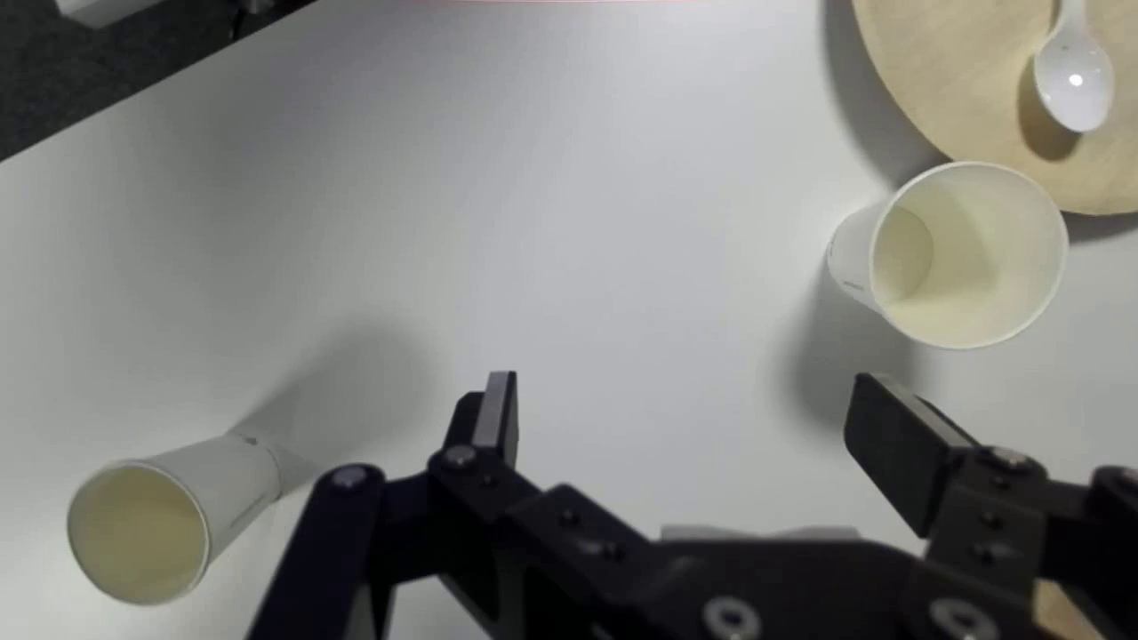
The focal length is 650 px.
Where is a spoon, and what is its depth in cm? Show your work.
Location: (1076, 80)
Opposite edges: (1035, 85), (1105, 52)
Size in pixels = √((1105 − 1035)² + (85 − 52)²) = 77 px
Real size ≈ 3.8 cm
Distance = focal length × real size / size in pixels = 650 × 3.8 / 77 = 32.1 cm
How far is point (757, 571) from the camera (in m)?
0.091
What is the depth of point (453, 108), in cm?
36.6
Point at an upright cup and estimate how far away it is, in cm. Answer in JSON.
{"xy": [970, 258], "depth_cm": 32.5}
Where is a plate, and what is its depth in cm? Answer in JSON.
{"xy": [960, 80], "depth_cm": 34.0}
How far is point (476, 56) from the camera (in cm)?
36.1
